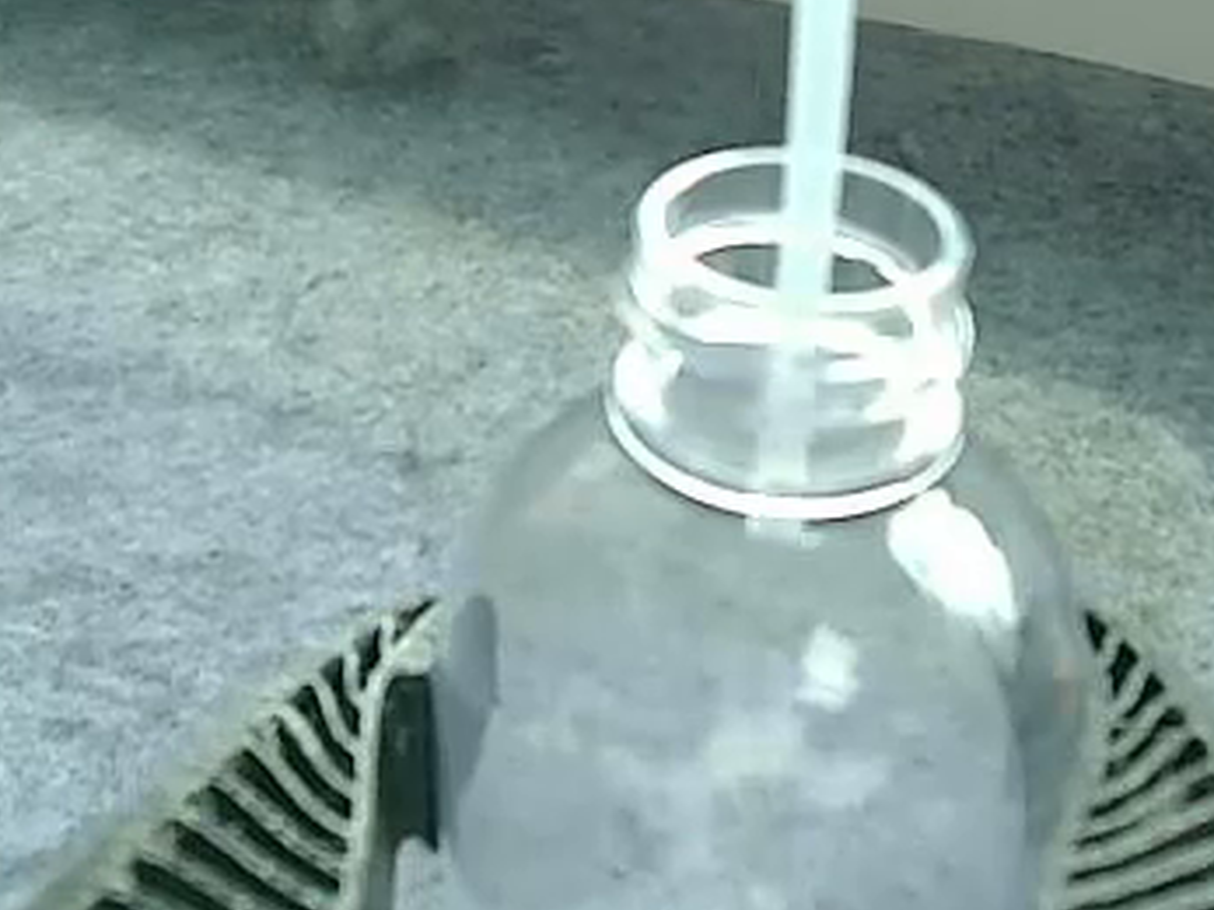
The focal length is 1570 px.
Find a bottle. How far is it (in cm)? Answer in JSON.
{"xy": [767, 740], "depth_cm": 10.8}
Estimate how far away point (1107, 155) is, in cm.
41.6
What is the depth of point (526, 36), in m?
0.459
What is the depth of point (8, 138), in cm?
40.1
